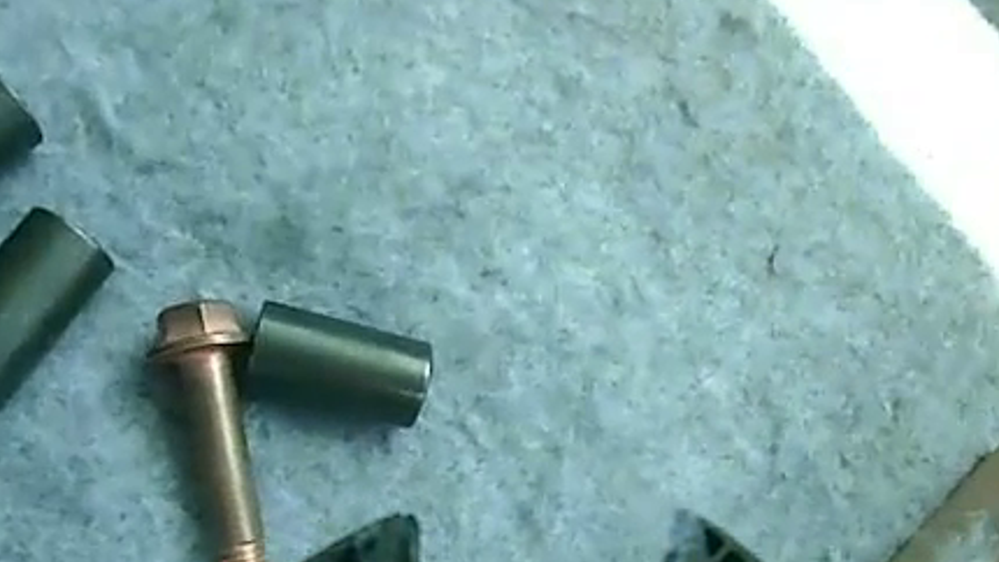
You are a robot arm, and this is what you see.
Q: From this vantage point, how far off is the sleeve? Reply in plain English.
A: Roughly 20 cm.
Q: Edge to edge, how wide is the sleeve? Reply in plain English.
A: Close to 2 cm.
Q: How big is the sleeve along its longest side? Reply in plain English.
A: I'd guess 3 cm.
